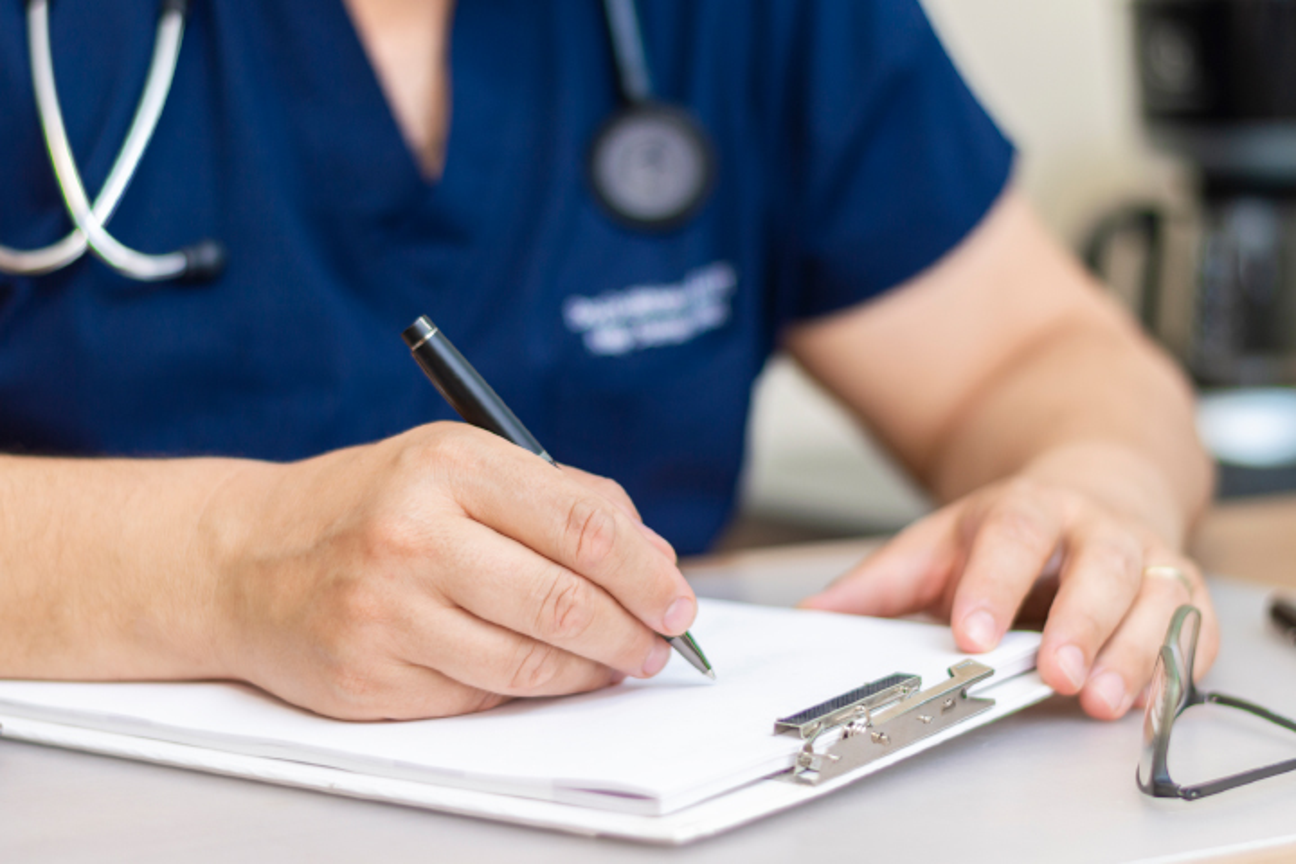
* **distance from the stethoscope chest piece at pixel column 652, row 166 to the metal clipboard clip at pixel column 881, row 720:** 32 centimetres
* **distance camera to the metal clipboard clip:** 51 centimetres
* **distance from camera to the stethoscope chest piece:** 77 centimetres
